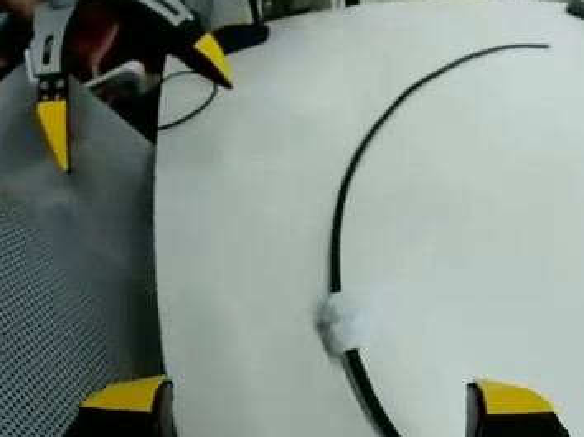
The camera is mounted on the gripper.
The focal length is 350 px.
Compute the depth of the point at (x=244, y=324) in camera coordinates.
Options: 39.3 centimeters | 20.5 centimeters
20.5 centimeters
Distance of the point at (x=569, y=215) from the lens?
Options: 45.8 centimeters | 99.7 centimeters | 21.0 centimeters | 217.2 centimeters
21.0 centimeters
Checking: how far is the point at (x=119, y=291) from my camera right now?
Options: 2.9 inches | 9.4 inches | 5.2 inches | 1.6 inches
9.4 inches
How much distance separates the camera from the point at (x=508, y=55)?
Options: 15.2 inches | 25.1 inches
15.2 inches
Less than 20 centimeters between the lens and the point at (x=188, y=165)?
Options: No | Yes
No
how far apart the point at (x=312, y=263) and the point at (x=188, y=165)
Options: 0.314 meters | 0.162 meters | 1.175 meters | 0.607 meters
0.162 meters
